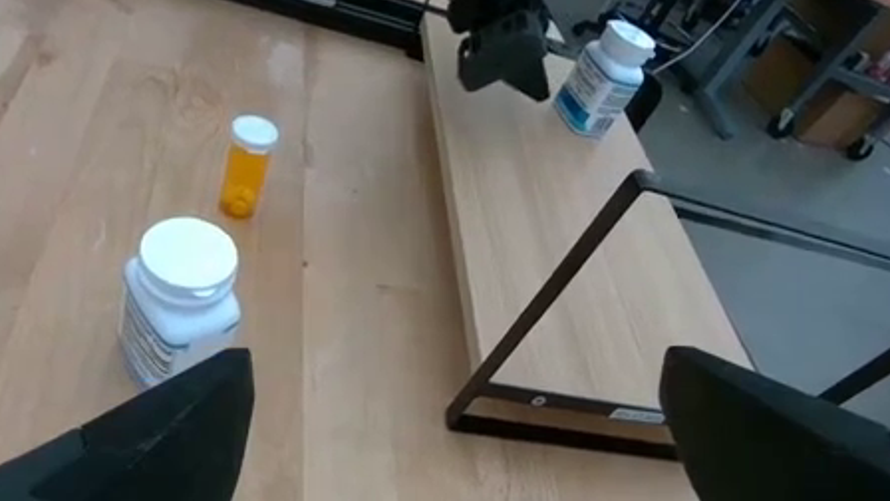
A gripper closing on the bottle needs an opening of about 2.1 inches.
The estimate for the length of the bottle is 3.6 inches.
From where the picture was taken, the bottle is about 20.3 inches away.
